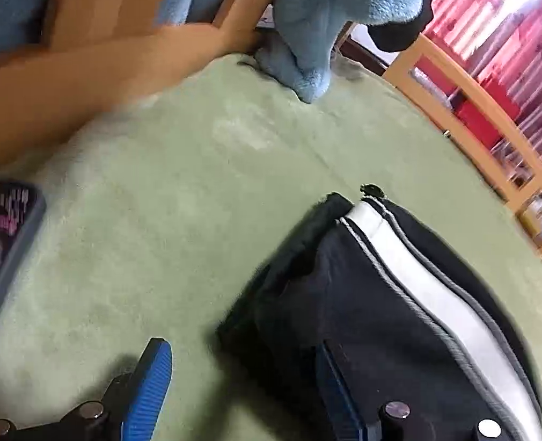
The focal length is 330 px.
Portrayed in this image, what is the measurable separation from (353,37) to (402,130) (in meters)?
1.22

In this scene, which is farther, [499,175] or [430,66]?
[430,66]

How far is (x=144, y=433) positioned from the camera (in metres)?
0.07

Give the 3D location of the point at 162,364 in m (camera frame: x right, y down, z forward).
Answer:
(-0.037, 0.048, 0.100)

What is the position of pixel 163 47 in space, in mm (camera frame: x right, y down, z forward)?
(-96, -166, 271)

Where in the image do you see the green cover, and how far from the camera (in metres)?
(168, 157), 0.219 metres

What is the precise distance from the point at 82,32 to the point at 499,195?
4.279 feet

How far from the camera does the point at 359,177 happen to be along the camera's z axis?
409 millimetres

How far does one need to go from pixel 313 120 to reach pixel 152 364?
0.42 metres

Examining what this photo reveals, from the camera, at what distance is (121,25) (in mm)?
200

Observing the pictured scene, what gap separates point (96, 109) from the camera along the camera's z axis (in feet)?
0.77

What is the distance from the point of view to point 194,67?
0.34 meters

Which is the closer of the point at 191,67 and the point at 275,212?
the point at 275,212

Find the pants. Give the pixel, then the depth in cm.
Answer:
(366, 286), 19.1 cm

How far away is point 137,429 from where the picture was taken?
67 mm

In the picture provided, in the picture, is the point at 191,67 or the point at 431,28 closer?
the point at 191,67

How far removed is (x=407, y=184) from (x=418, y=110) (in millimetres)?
629

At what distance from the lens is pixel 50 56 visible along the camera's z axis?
0.510 ft

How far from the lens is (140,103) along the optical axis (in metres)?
0.27
